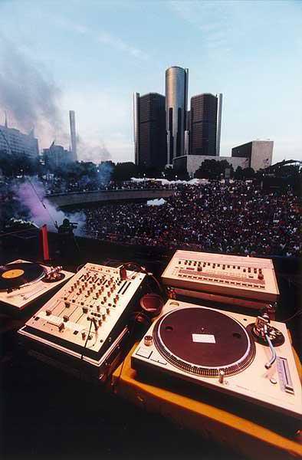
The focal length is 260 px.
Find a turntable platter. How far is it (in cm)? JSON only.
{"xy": [204, 341], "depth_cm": 84.7}
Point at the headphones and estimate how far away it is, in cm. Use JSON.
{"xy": [147, 310], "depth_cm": 92.6}
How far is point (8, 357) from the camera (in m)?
0.983
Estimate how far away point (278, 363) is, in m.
0.803
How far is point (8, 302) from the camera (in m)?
0.967
